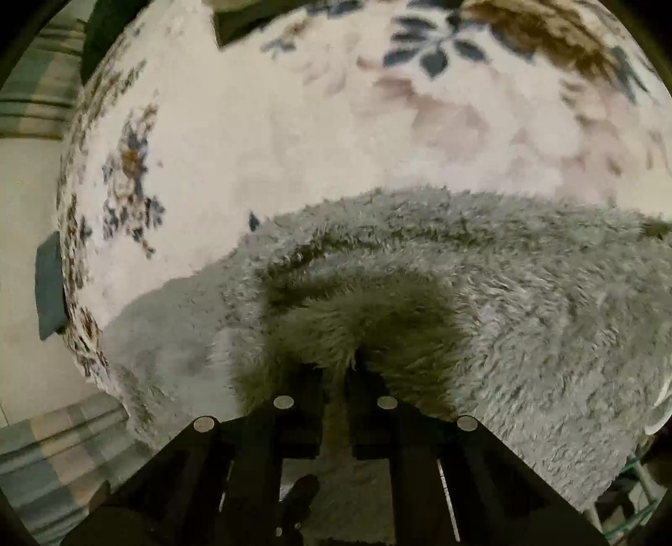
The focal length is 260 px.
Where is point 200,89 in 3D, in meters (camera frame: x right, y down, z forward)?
(-0.158, -0.229, 0.203)

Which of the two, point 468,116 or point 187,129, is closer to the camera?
point 468,116

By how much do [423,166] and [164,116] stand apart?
1.074 ft

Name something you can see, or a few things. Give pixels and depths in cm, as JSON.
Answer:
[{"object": "towel", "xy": [482, 294], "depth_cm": 13.0}]

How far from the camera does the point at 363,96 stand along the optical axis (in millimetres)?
151

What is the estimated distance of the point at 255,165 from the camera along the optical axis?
0.19 m

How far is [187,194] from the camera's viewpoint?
216 mm

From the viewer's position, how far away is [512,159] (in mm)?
124

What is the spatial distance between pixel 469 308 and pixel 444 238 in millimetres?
42

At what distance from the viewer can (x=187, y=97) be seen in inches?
8.29

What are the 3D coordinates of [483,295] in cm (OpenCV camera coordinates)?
(8.3, 0.5, 12.9)

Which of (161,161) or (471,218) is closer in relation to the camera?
(471,218)

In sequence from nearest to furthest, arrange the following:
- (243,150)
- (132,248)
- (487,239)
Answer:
(487,239) < (243,150) < (132,248)

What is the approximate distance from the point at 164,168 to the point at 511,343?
1.188 ft

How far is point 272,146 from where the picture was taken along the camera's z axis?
179mm

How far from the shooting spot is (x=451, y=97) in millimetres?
131

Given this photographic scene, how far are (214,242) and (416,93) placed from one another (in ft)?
0.66

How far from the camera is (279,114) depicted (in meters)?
0.17
